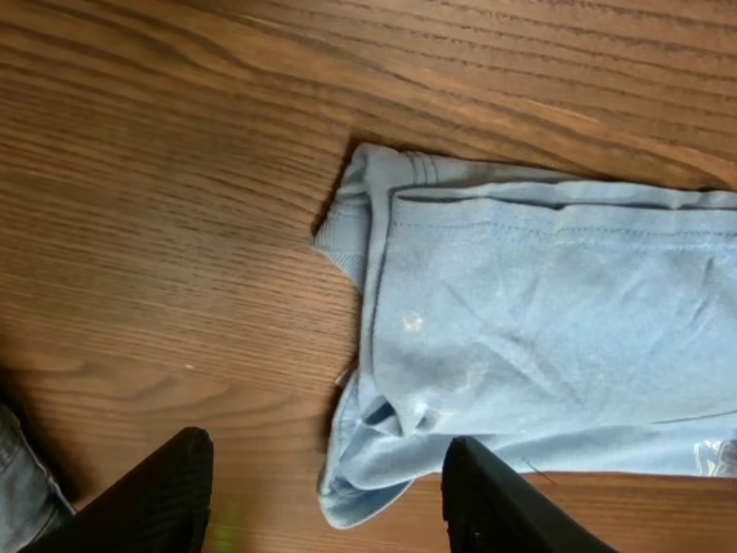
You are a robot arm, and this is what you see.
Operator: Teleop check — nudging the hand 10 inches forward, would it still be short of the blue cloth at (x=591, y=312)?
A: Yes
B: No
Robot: B
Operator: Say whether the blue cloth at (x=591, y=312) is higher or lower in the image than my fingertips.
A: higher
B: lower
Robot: A
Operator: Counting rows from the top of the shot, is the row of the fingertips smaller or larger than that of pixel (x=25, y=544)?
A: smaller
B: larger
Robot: A
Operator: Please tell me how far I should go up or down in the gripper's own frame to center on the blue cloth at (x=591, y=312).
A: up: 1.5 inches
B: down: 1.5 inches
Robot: B
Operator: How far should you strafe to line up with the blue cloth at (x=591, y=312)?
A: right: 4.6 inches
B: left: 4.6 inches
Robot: A
